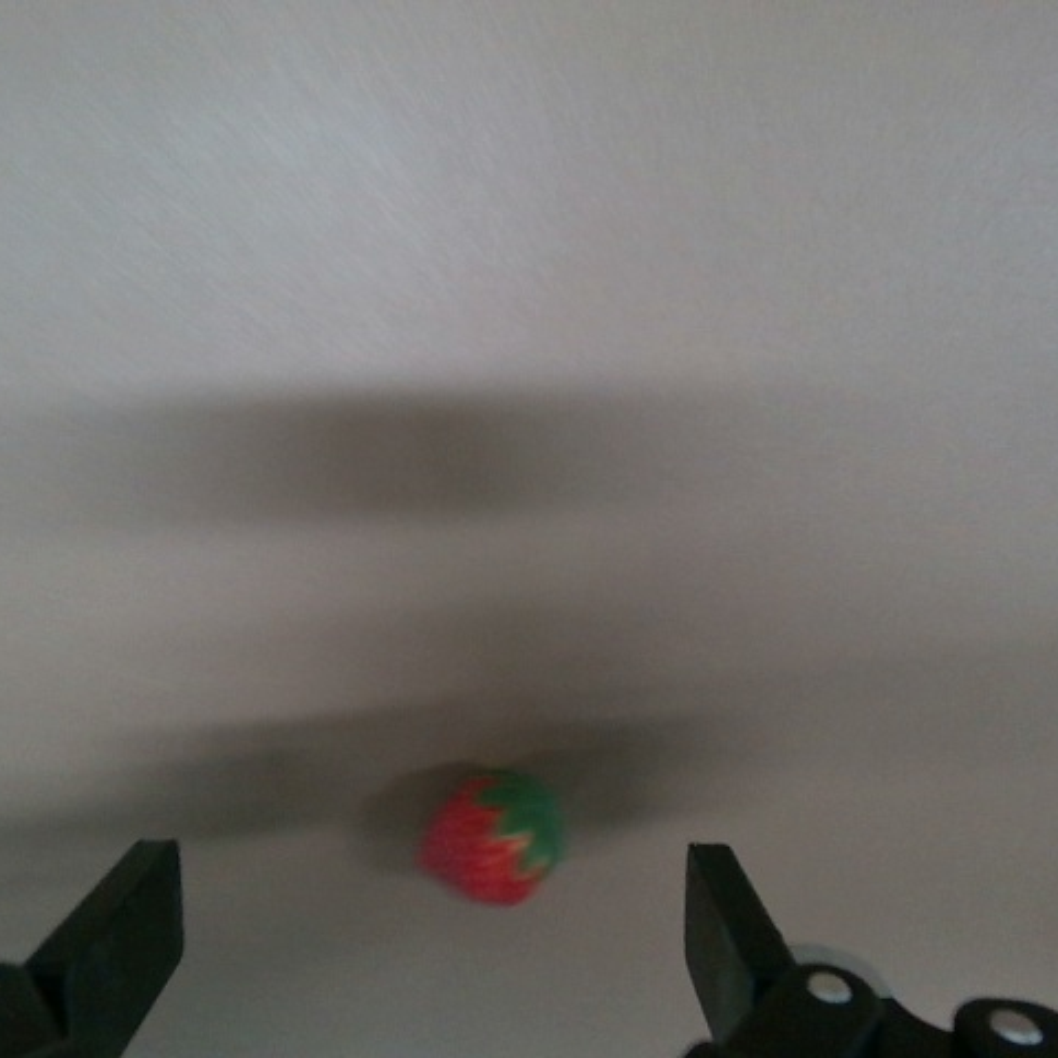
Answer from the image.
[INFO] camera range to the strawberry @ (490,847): 199 millimetres.
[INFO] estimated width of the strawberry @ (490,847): 29 millimetres.
